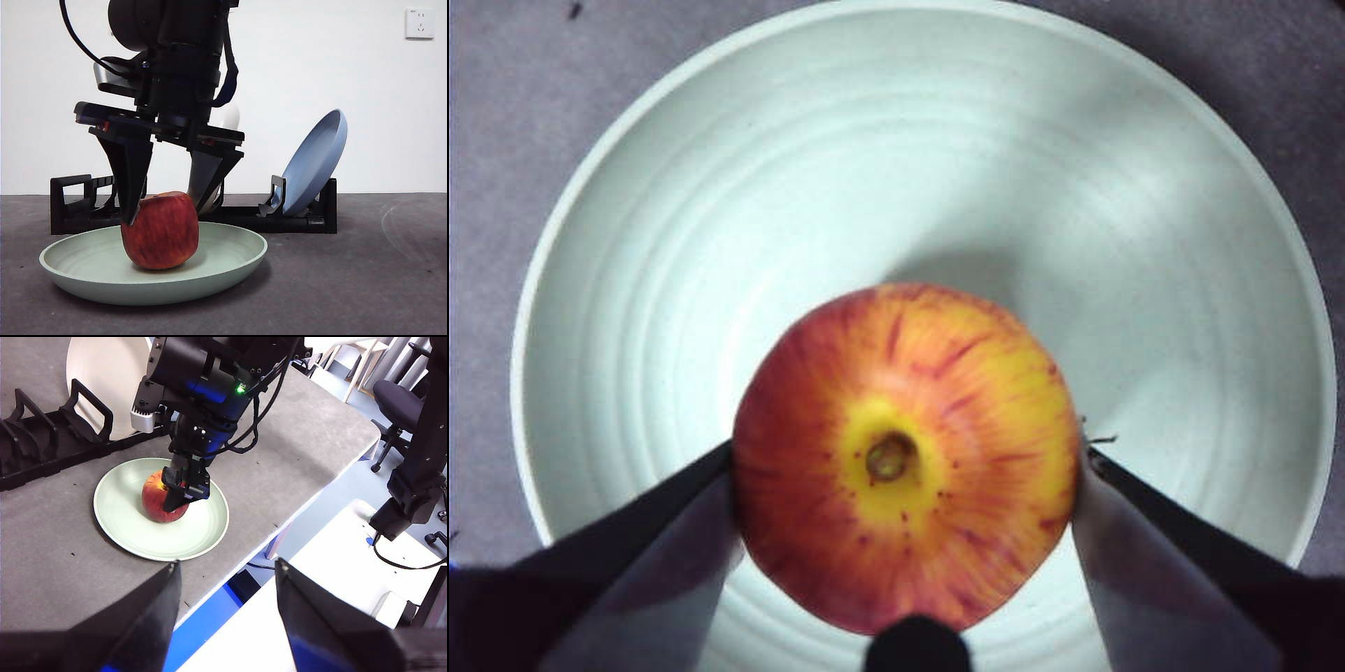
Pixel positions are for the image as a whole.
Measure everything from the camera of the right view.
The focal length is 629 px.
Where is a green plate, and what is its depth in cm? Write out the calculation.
Position in the image: (1148, 210)
Edge pixels: (532, 264), (1317, 286)
Apparent size = √((1317 - 532)² + (286 - 264)²) = 785 px
Physical size ≈ 18.7 cm
Distance = focal length × physical size / apparent size = 629 × 18.7 / 785 = 15.0 cm
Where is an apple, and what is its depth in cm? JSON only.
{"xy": [904, 450], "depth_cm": 11.2}
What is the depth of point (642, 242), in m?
0.162
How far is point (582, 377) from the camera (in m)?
0.166
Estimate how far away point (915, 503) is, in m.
0.109
